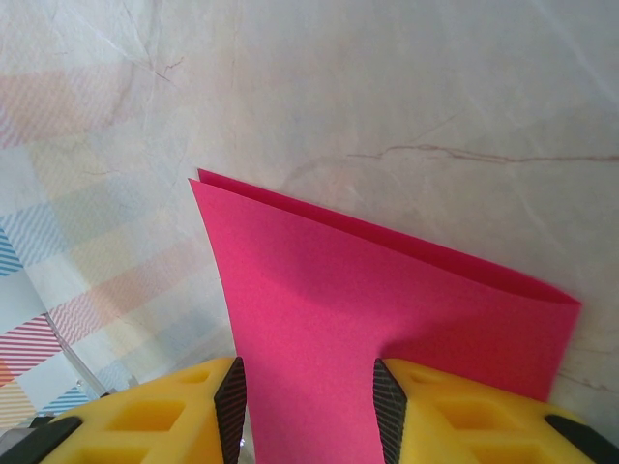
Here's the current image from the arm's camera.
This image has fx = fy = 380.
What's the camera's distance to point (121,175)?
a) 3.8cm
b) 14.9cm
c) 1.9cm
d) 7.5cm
b) 14.9cm
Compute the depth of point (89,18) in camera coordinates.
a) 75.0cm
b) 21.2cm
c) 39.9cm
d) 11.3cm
d) 11.3cm
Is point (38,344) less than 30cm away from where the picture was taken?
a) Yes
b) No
b) No
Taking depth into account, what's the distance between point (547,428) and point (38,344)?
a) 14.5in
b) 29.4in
b) 29.4in
